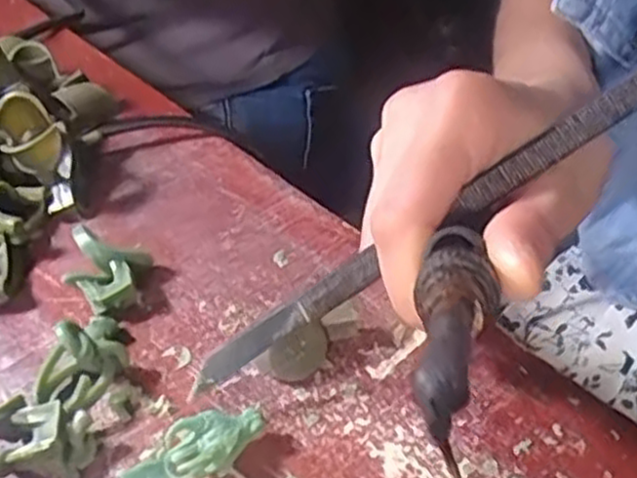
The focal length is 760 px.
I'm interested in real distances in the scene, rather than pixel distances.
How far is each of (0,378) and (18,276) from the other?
0.05 m

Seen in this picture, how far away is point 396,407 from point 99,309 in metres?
0.10

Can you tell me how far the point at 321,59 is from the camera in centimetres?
66.5

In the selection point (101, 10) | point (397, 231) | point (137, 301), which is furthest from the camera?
point (101, 10)

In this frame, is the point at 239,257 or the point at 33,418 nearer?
the point at 33,418

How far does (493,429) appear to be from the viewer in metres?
0.21

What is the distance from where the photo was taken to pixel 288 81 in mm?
654

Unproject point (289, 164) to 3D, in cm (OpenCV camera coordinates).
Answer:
(-2.6, -6.8, 68.7)

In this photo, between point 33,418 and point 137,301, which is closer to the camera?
point 33,418

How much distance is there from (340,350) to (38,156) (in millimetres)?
139

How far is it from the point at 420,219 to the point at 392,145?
0.03 meters

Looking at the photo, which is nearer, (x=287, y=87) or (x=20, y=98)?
(x=20, y=98)

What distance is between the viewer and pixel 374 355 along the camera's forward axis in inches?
9.08

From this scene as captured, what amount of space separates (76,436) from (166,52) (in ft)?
1.49

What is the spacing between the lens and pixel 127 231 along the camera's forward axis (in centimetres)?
28.9

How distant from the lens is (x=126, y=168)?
1.056 ft

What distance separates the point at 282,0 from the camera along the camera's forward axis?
2.016ft

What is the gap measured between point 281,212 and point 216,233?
1.02 inches

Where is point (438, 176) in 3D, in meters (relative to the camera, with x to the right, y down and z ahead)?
(0.031, -0.016, 0.197)

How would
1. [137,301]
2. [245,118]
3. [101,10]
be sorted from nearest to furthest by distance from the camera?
[137,301], [101,10], [245,118]

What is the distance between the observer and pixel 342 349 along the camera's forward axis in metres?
0.23

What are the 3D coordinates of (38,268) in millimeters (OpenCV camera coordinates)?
(-101, 11, 278)

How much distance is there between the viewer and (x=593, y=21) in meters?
0.29
